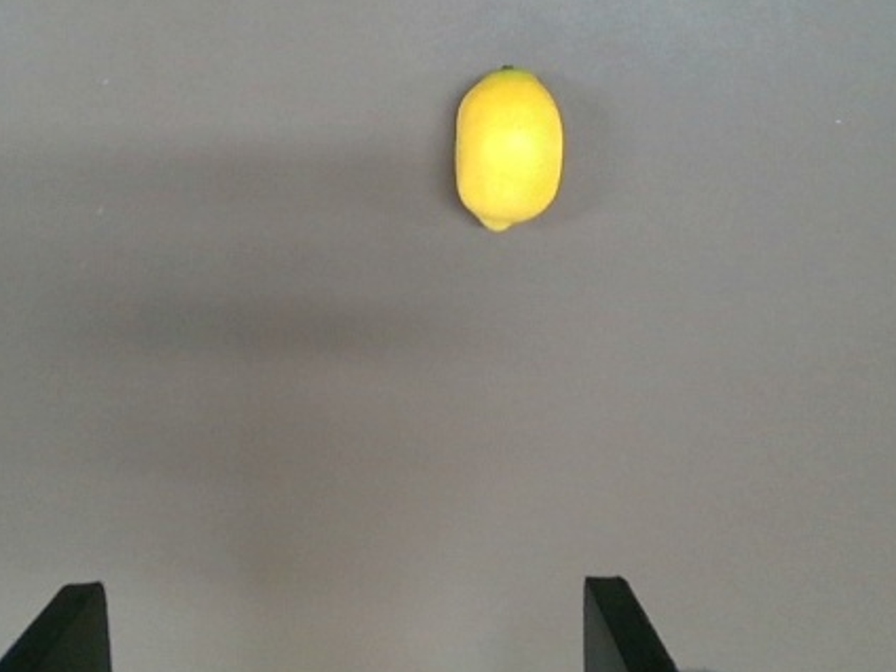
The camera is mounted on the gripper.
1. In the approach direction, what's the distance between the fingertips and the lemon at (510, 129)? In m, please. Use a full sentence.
For the fingertips to be even with the lemon at (510, 129), the arm must advance 0.281 m.
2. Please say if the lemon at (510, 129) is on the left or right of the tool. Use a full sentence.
Relative to the gripper, the lemon at (510, 129) is on the right.
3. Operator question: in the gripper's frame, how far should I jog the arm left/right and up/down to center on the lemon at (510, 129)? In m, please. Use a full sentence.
The sideways and vertical offset from the gripper's axis to the lemon at (510, 129) is 0.071 m right and 0.116 m up.
